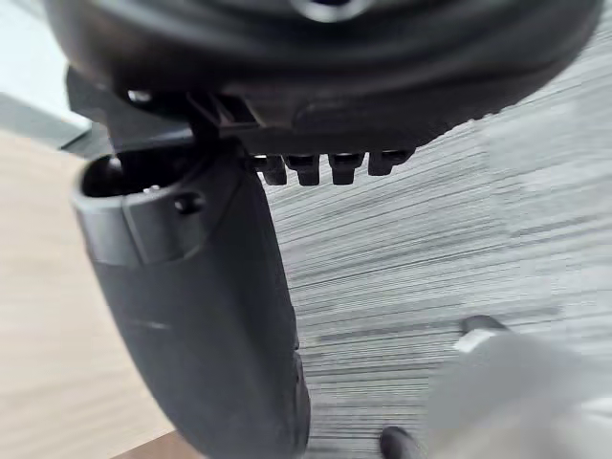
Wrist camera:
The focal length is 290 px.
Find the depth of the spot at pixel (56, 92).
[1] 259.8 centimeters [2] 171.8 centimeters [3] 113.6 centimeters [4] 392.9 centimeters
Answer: [3]
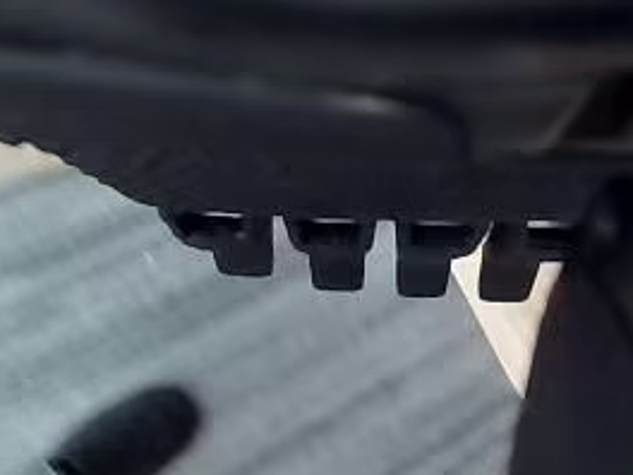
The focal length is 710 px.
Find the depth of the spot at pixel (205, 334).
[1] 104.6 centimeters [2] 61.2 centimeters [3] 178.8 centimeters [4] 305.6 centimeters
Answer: [2]
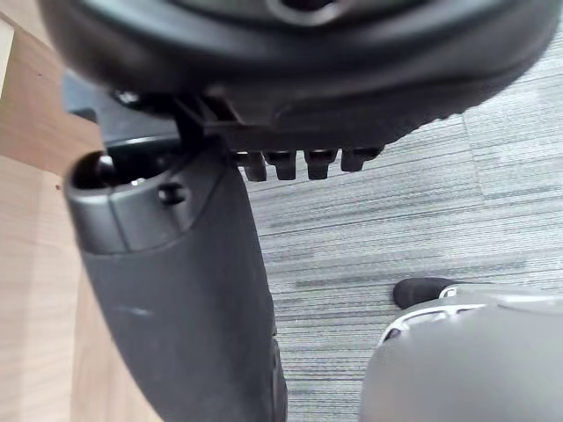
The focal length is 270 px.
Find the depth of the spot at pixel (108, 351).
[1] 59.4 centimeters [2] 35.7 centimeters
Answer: [1]
